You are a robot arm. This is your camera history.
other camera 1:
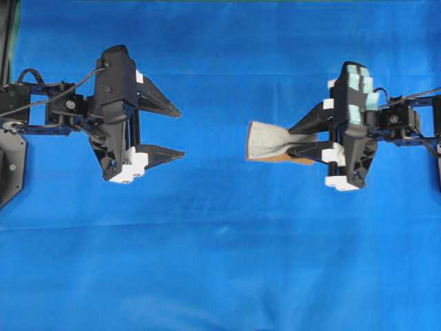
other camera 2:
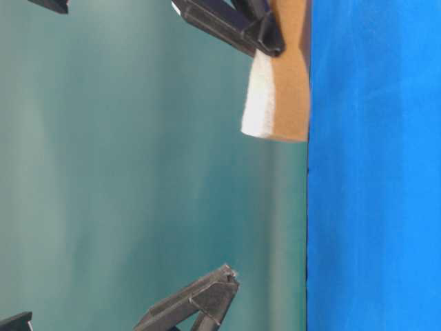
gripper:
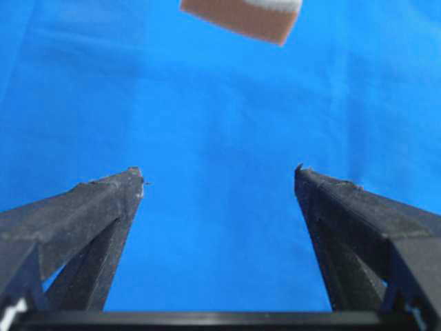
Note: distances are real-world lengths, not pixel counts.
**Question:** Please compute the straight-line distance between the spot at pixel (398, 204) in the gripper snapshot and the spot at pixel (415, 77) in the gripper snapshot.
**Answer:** Estimated: 31.0 cm.

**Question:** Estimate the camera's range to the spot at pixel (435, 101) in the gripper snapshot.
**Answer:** Close to 37.8 cm.

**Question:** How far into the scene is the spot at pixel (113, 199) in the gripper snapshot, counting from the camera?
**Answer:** Around 13.5 cm.

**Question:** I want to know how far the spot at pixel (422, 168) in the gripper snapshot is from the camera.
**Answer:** It's 35.4 cm away.

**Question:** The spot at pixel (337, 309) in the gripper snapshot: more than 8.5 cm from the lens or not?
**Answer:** Yep.

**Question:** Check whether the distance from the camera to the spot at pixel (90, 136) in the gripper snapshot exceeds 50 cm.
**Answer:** Nope.

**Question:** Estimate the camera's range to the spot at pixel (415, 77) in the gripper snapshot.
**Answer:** Close to 38.5 cm.

